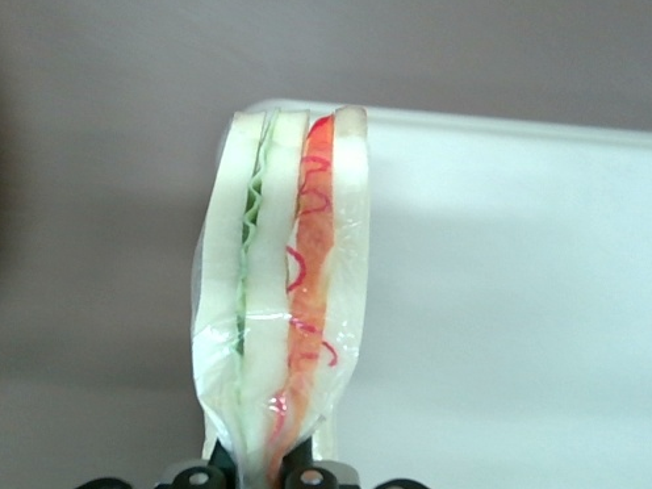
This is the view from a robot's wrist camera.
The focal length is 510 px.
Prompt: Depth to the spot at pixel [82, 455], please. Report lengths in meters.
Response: The spot at pixel [82, 455] sits 0.315 meters from the camera.

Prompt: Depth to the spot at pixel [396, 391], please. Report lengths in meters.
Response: The spot at pixel [396, 391] sits 0.319 meters from the camera.

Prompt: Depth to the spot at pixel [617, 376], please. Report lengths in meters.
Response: The spot at pixel [617, 376] sits 0.328 meters from the camera.

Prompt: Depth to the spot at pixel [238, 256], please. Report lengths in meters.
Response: The spot at pixel [238, 256] sits 0.139 meters from the camera.

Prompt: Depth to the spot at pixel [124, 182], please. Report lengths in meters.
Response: The spot at pixel [124, 182] sits 0.277 meters from the camera.

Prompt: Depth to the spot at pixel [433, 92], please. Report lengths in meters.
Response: The spot at pixel [433, 92] sits 0.280 meters from the camera.

